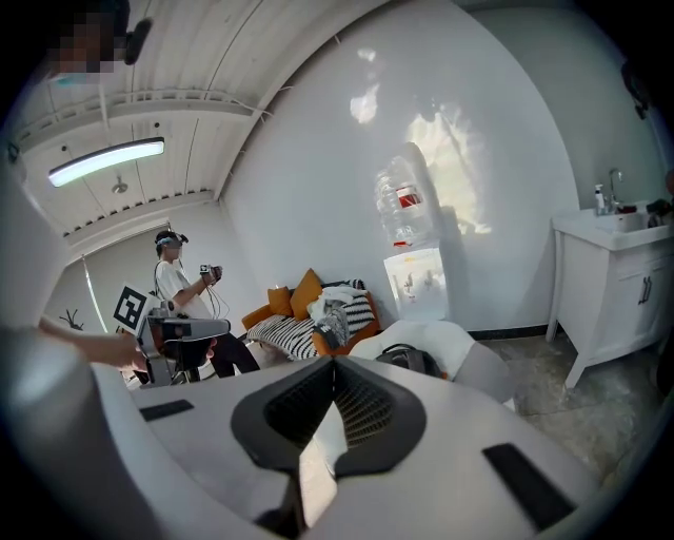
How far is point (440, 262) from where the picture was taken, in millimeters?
~683 millimeters
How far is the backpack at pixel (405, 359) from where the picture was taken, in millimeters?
~596 millimeters
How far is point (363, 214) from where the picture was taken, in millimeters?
~1148 millimeters
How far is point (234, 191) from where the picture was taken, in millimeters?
~2114 millimeters
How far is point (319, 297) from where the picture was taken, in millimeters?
~1403 millimeters
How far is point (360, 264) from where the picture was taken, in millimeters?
~1320 millimeters
